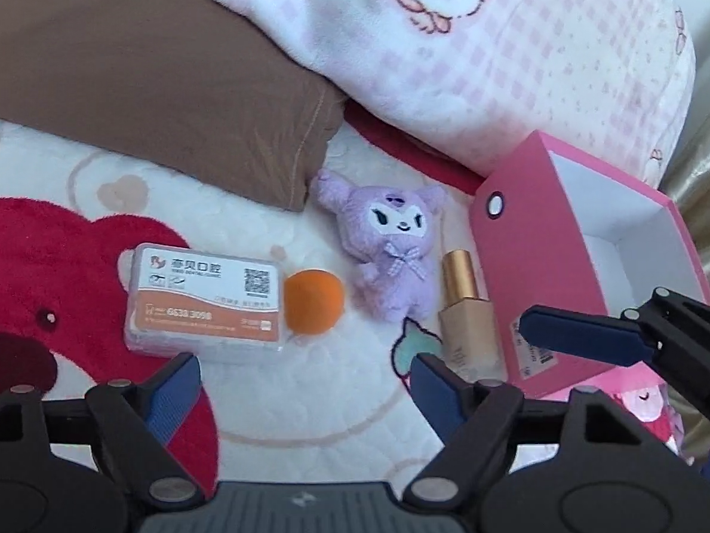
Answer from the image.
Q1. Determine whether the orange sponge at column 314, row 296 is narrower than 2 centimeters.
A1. No

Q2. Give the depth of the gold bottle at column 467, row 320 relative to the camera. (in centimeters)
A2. About 30.7 centimeters from the camera.

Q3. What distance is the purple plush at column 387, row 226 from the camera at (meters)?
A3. Approximately 0.303 meters.

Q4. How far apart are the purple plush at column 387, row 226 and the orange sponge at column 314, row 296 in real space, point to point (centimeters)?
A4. It's about 7.8 centimeters.

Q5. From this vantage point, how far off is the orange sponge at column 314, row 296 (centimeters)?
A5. Its depth is about 26.6 centimeters.

